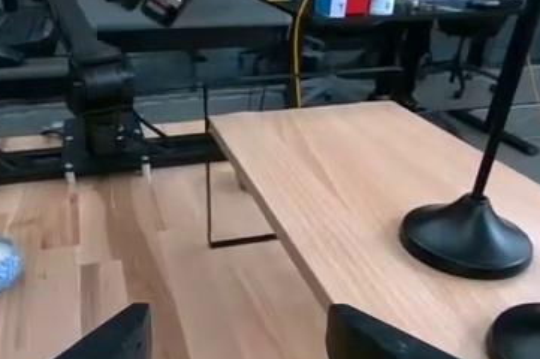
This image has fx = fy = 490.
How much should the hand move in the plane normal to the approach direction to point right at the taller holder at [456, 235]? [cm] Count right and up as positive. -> +12.7, -3.5
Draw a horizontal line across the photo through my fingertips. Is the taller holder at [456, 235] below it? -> no
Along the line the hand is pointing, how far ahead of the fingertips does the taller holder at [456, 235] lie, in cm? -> 15.1
